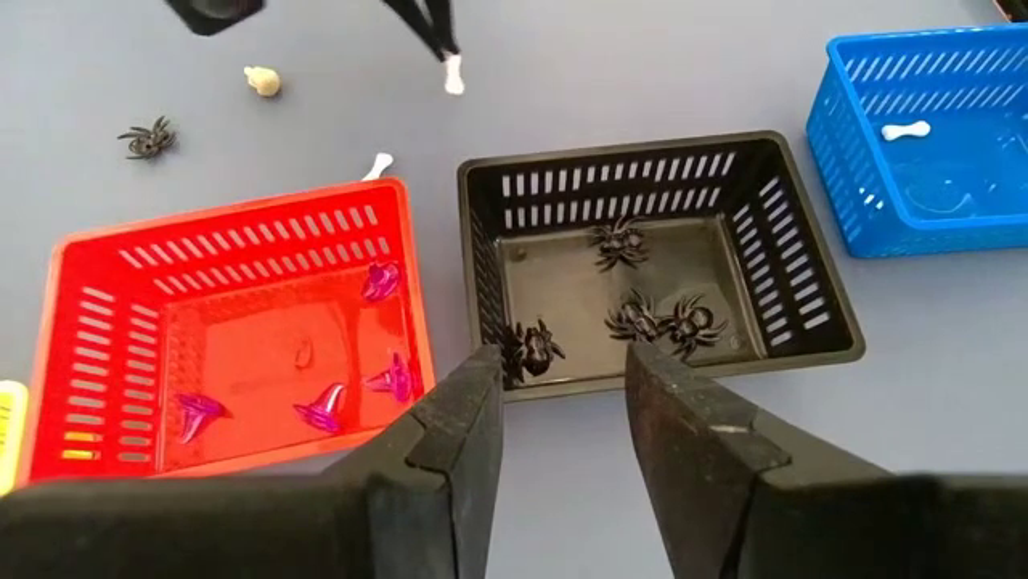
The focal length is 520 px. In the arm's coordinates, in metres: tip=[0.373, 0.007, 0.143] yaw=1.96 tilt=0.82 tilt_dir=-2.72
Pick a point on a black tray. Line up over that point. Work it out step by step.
Black tray: pixel (803, 274)
Going straight down, the gripper lands at: (544, 470)
Error right in the picture ≈ 0.117 m
Error up in the picture ≈ 0.077 m
Picture right, in the arm's axes = (cos(yaw), sin(yaw)) = (cos(1.96), sin(1.96)) = (-0.379, 0.925)
Picture up, in the arm's axes = (-sin(yaw), cos(yaw)) = (-0.925, -0.379)
Move = error right × picture right + error up × picture up = 0.117 × (-0.379, 0.925) + 0.077 × (-0.925, -0.379) = (-0.116, 0.079) m
Goal = tip + move = (0.373, 0.007) + (-0.116, 0.079) = (0.257, 0.086) m
Length of the move = √((-0.116)² + 0.079²) = 0.140 m
Lined up to begin with (within 0.02 m)? 0.140 ≥ 0.02, so no
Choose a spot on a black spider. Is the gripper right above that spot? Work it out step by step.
Black spider: pixel (530, 344)
Going straight down, the gripper lands at: (544, 470)
Error right in the picture ≈ -0.005 m
Error up in the picture ≈ 0.058 m
Picture right, in the arm's axes = (cos(yaw), sin(yaw)) = (cos(1.96), sin(1.96)) = (-0.379, 0.925)
Picture up, in the arm's axes = (-sin(yaw), cos(yaw)) = (-0.925, -0.379)
Move = error right × picture right + error up × picture up = -0.005 × (-0.379, 0.925) + 0.058 × (-0.925, -0.379) = (-0.052, -0.027) m
Goal = tip + move = (0.373, 0.007) + (-0.052, -0.027) = (0.321, -0.020) m
Length of the move = √((-0.052)² + (-0.027)²) = 0.059 m
Lined up (within 0.02 m)? 0.059 ≥ 0.02, so no
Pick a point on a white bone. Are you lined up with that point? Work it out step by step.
White bone: pixel (908, 132)
Going straight down, the gripper lands at: (544, 470)
Error right in the picture ≈ 0.216 m
Error up in the picture ≈ 0.184 m
Picture right, in the arm's axes = (cos(yaw), sin(yaw)) = (cos(1.96), sin(1.96)) = (-0.379, 0.925)
Picture up, in the arm's axes = (-sin(yaw), cos(yaw)) = (-0.925, -0.379)
Move = error right × picture right + error up × picture up = 0.216 × (-0.379, 0.925) + 0.184 × (-0.925, -0.379) = (-0.252, 0.130) m
Goal = tip + move = (0.373, 0.007) + (-0.252, 0.130) = (0.121, 0.137) m
Length of the move = √((-0.252)² + 0.130²) = 0.284 m
Lined up (within 0.02 m)? 0.284 ≥ 0.02, so no
